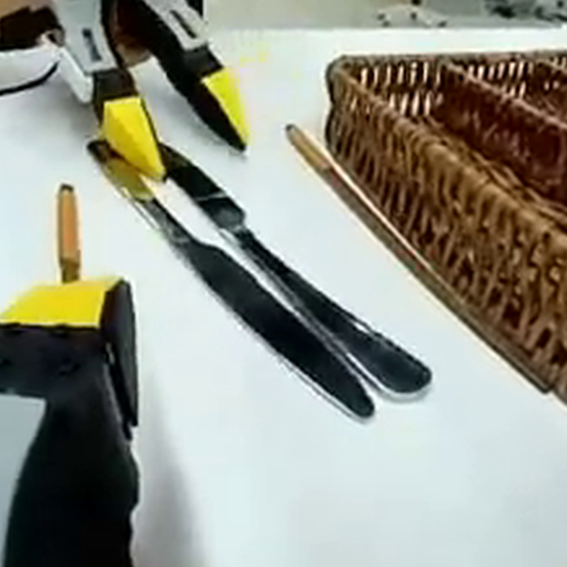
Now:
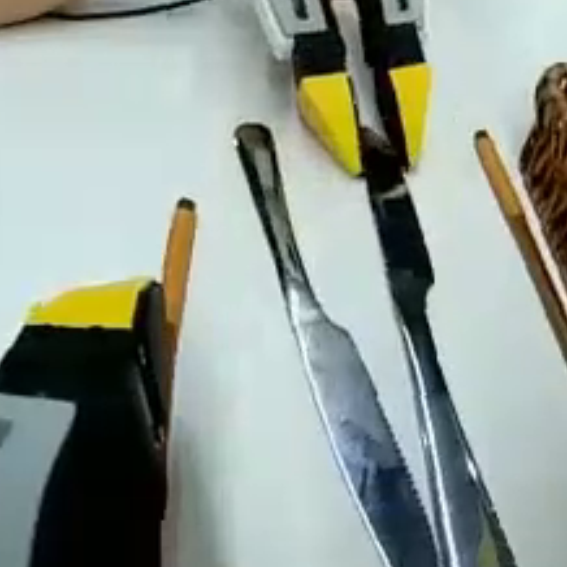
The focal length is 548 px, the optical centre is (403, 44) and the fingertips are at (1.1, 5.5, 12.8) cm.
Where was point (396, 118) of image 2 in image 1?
[218, 110]
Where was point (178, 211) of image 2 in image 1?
[60, 195]
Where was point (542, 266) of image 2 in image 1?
[353, 195]
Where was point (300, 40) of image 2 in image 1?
[97, 76]
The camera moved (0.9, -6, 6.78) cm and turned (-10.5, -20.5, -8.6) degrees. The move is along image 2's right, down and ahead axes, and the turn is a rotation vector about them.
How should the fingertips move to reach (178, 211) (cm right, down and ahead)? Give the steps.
Match in image 1: (60, 195)
Lens distortion: large, but it has little effect on this depth
With the camera's turn undone = (60, 195) rotated by (10.5, 20.5, 8.6) degrees = (287, 46)
Shift in y = 46 - 211 = -165 px
Pixels from centre = 46 - 44 = 2 px
Depth = (focal length * move down - pixels from centre * move ahead) / shift = (548 * (-6) - 2 * 6.78) / (-165) = (-3288 - 13.56) / (-165) = -3301.56 / (-165) = 20.0 cm
Right of the camera ~ -9.1 cm
Down from the camera ~ 6.8 cm
Offset = (right, down, depth) - fingertips = (-9.1, 6.8, 20.0) - (1.1, 5.5, 12.8) = (-10.2, 1.3, 7.2) cm
Between the fingers? no
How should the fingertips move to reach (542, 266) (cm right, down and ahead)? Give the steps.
Match in image 1: (353, 195)
Lens distortion: too large to triangulate
Depth ~ 20.5 cm
Right of the camera ~ 5.7 cm
Down from the camera ~ 9.1 cm
Offset = (right, down, depth) - fingertips = (5.7, 9.1, 20.5) - (1.1, 5.5, 12.8) = (4.6, 3.6, 7.7) cm
Between the fingers? no
